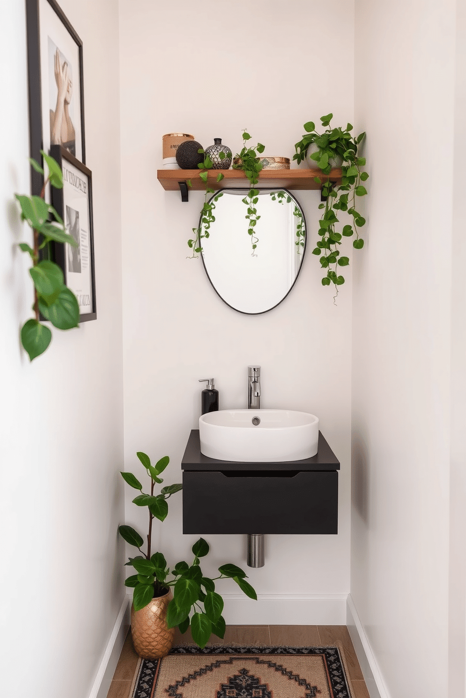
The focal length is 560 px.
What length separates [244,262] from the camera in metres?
2.23

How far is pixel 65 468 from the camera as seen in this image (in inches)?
57.1

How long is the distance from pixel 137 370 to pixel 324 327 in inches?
30.7

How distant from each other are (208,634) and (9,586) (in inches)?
41.2

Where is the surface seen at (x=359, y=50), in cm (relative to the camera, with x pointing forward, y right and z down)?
(211, 48, -113)

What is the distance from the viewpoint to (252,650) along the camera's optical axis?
6.95 ft

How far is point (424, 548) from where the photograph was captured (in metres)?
1.36

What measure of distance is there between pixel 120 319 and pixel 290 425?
0.79 m

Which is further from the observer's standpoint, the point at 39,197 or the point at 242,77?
the point at 242,77

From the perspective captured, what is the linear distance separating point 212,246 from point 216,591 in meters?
1.42

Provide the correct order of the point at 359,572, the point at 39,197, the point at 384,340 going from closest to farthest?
the point at 39,197
the point at 384,340
the point at 359,572

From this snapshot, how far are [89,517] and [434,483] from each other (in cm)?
101

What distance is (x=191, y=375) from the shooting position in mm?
2285

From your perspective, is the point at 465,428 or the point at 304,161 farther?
the point at 304,161

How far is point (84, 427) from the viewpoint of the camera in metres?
1.65

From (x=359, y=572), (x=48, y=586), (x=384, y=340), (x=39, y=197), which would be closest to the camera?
(x=39, y=197)

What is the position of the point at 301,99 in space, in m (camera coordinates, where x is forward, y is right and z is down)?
(2.21, 0.27, -0.99)

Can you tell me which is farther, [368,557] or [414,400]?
[368,557]

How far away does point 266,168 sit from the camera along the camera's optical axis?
2039 mm

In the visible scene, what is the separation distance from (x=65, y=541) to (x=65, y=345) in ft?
1.65

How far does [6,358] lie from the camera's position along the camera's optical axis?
1.06m

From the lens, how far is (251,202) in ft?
7.14

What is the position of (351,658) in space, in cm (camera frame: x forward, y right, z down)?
(208, 44, 115)
